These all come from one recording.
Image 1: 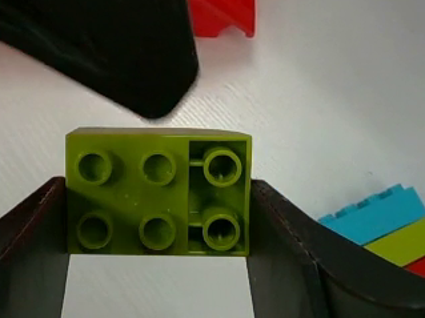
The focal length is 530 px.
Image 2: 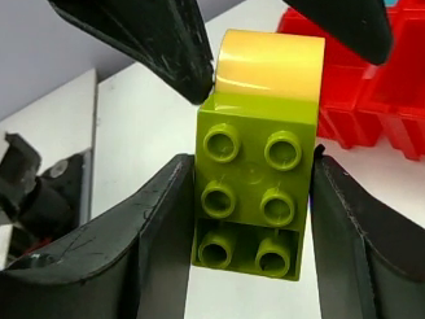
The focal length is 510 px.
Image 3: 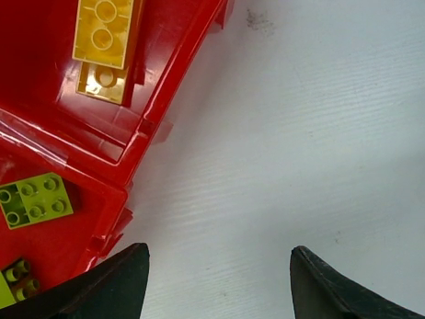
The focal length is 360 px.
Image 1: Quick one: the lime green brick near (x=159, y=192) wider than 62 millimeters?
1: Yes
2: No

2

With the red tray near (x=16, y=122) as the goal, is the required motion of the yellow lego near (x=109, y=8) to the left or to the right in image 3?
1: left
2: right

1

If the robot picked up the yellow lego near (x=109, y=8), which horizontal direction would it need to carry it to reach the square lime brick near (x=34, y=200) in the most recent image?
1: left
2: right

1

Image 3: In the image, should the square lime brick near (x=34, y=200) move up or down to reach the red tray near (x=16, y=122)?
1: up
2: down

1

